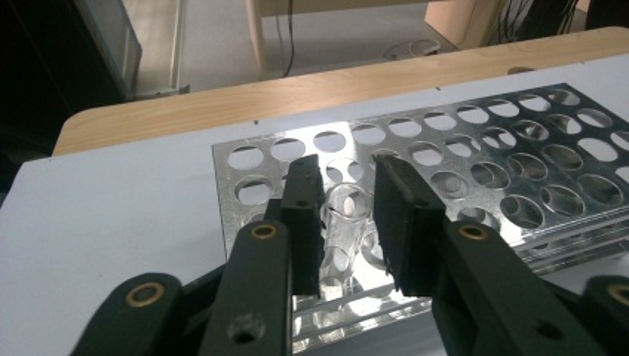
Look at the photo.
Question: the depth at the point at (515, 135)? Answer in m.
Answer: Estimated at 0.183 metres.

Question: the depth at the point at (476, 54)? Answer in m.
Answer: Estimated at 0.445 metres.

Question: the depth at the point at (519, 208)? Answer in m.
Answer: Estimated at 0.151 metres.

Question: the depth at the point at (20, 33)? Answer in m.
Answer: Estimated at 0.915 metres.

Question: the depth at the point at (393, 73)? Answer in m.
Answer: Estimated at 0.409 metres.

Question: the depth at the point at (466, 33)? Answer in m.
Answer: Estimated at 1.705 metres.

